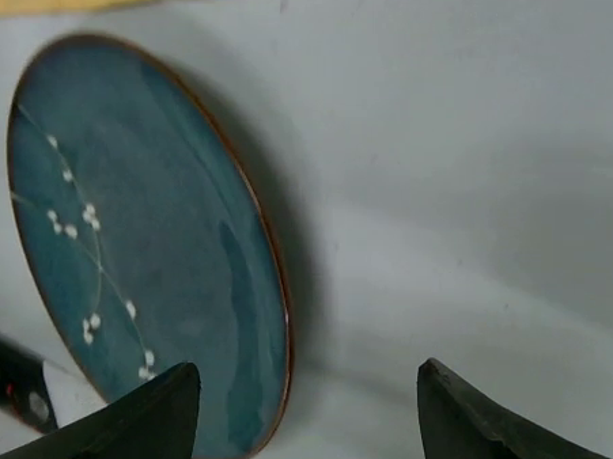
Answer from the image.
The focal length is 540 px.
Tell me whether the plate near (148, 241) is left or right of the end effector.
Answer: left
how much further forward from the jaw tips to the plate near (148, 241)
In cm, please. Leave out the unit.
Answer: 11.4
